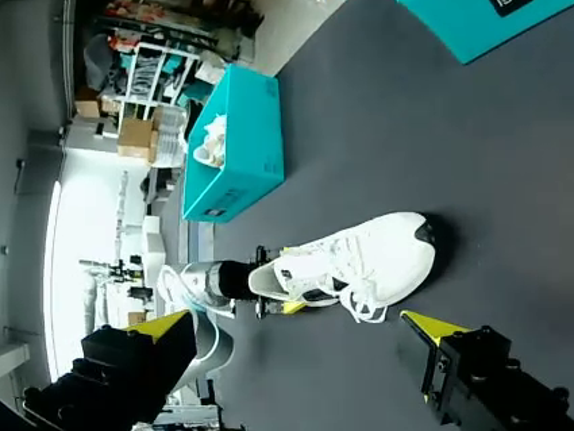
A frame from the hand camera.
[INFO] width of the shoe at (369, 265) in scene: 4 inches.
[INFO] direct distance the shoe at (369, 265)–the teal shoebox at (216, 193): 17 inches.
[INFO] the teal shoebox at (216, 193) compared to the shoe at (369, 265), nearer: The shoe.
